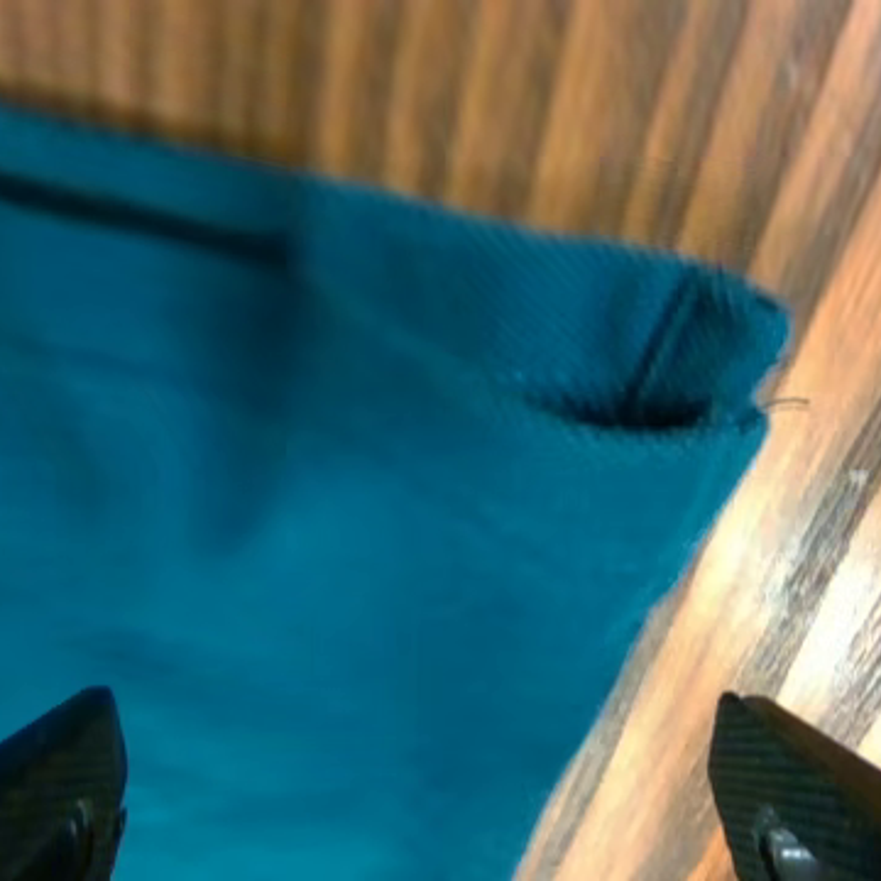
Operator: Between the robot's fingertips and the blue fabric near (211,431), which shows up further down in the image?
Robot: the robot's fingertips
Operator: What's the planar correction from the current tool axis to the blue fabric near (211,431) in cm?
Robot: 2.9 cm to the left; 2.9 cm up
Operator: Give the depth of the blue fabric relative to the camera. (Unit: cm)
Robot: 10.2 cm
